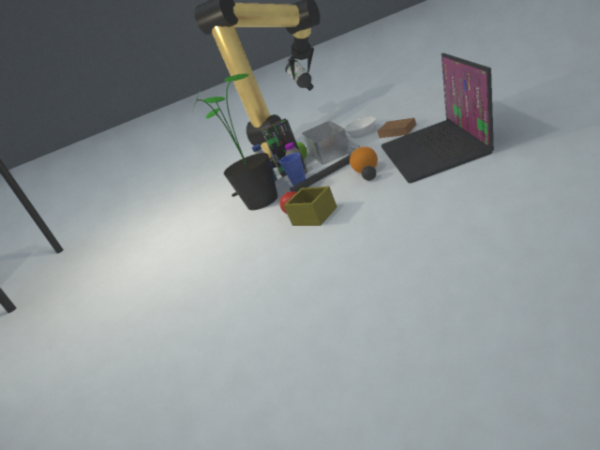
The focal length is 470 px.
(1) Tell me the distance between the camera and the cup at (293, 168). A rough figure will do. Spell it out.
Solution: five feet
(2) Report the depth value at the hammer at (323, 172). A rough figure will do. Spell it out.
Solution: five feet
(3) dist the bin at (328, 145) to the surface at (254, 135)? A rough figure will do. Spell it out.
Solution: one foot
(4) How far off is the hammer at (323, 172) from the surface at (93, 356)? A rough figure will do. Spell it out.
Solution: three feet
(5) distance from the cup at (293, 168) to the surface at (371, 66)? A rough figure will do. Spell it out.
Solution: five feet
(6) Which is further off, the surface at (371, 66) or the bin at (328, 145)?
Solution: the surface at (371, 66)
(7) How far does the camera sit from the surface at (92, 221)? A rough figure will do. Spell it out.
Solution: seven feet
(8) What distance separates the surface at (580, 389) from the surface at (249, 174)? A rough figure will do. Spell it out.
Solution: three feet
